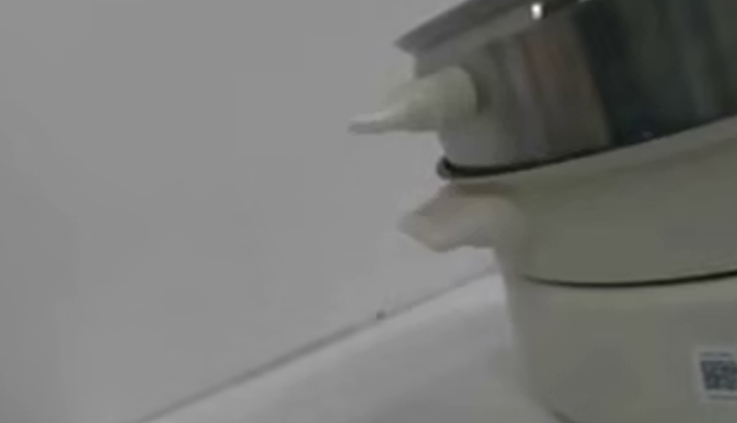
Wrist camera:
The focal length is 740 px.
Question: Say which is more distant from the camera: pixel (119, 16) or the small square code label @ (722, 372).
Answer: pixel (119, 16)

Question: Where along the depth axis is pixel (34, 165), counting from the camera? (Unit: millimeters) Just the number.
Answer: 612

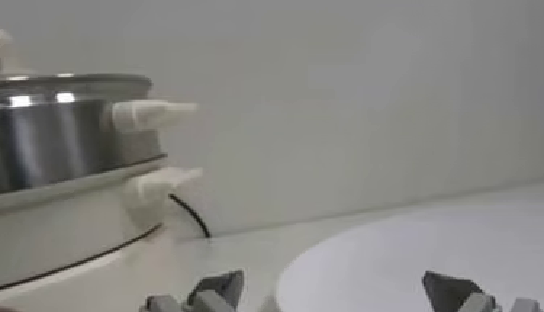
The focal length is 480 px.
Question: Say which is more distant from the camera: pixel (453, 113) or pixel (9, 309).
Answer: pixel (453, 113)

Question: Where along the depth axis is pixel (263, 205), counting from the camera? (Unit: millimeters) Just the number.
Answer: 752

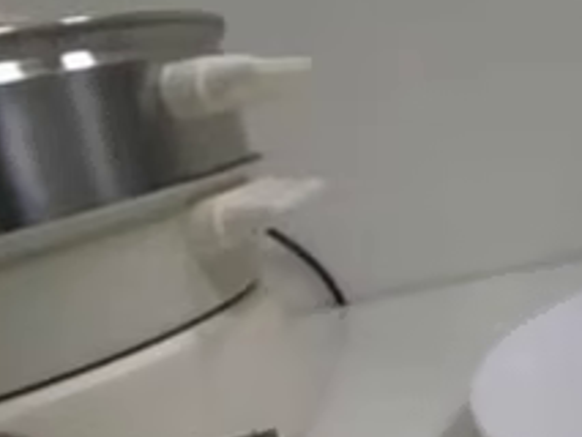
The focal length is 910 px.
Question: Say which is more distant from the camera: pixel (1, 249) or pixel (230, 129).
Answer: pixel (230, 129)

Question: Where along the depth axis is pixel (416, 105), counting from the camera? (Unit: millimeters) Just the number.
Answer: 727

